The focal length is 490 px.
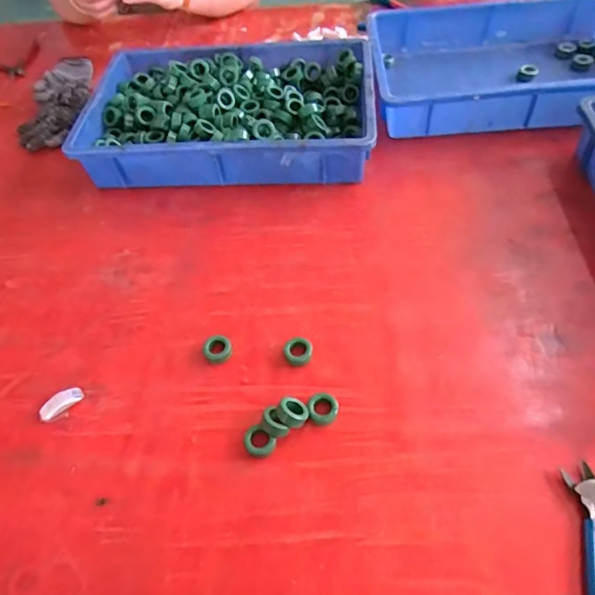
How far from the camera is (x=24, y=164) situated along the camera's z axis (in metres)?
0.787

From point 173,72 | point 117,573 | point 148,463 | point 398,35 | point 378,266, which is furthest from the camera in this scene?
point 398,35

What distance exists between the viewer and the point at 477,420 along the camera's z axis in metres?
0.480

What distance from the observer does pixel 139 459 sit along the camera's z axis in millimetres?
477

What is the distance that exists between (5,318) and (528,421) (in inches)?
23.81

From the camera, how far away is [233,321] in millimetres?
567

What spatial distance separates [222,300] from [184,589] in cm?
30.5

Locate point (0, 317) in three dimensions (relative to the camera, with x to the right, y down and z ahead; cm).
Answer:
(-36.6, 2.4, 59.8)

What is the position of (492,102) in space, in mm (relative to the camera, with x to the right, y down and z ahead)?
(279, -279, 697)

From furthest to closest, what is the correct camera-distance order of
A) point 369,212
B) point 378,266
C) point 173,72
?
point 173,72 > point 369,212 > point 378,266

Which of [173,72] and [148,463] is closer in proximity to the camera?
[148,463]

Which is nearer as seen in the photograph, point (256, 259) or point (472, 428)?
point (472, 428)

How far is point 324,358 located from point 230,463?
0.480 ft

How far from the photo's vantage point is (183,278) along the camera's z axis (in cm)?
61.5

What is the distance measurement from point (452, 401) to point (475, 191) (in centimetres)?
32.3

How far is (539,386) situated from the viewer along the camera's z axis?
494mm

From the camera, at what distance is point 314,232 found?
65.6 cm

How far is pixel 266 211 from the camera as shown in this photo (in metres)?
0.686

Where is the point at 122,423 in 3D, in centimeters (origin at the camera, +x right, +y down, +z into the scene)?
(-18.0, 13.0, 50.1)

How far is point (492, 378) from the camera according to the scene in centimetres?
50.5

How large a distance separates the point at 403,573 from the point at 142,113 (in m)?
0.683

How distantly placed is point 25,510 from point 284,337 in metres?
0.299

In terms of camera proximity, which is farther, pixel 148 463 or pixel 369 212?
pixel 369 212
